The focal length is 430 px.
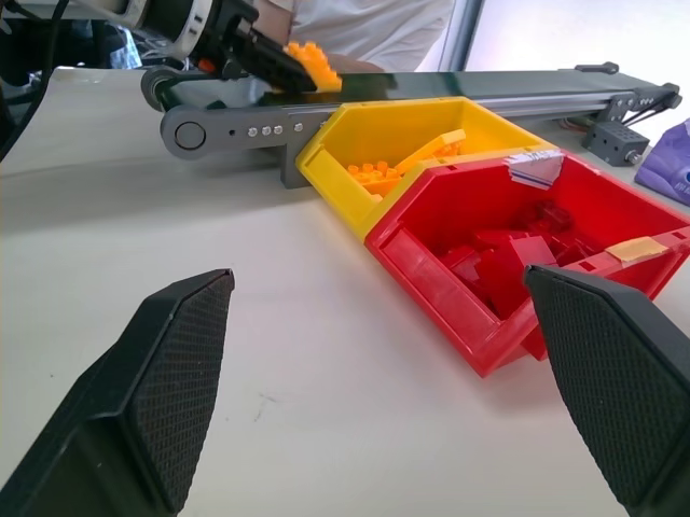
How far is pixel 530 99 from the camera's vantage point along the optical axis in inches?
19.00

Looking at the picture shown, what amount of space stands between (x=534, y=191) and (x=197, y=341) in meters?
0.312

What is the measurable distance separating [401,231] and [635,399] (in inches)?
8.30

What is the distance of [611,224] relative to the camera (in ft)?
0.994

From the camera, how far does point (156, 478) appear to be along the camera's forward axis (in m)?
0.063

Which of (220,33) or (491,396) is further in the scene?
(220,33)

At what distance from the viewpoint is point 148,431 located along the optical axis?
6.1 cm

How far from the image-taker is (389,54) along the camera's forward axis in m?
0.870

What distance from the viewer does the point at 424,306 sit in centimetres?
24.8

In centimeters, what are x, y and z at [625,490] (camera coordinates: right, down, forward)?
(4.6, 3.8, 6.8)

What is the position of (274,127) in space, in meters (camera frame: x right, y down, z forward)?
(-0.053, -0.105, 0.343)

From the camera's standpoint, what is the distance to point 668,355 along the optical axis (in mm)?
62

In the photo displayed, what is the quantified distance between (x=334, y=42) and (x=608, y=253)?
0.755m

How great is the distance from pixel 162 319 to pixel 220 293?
22 millimetres

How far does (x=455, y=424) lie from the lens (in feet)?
0.719

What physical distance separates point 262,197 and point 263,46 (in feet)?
0.400

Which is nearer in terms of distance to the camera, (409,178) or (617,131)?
(409,178)

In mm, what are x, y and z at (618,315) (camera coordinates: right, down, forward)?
(47, 10, 71)

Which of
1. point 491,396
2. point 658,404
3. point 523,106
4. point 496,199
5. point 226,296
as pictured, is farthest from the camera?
point 523,106

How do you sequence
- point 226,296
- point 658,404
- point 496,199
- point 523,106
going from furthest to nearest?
point 523,106
point 496,199
point 226,296
point 658,404

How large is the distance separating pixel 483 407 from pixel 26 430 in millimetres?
224

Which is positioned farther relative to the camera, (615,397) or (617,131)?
(617,131)

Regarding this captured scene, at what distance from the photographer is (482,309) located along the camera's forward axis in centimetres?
22.7
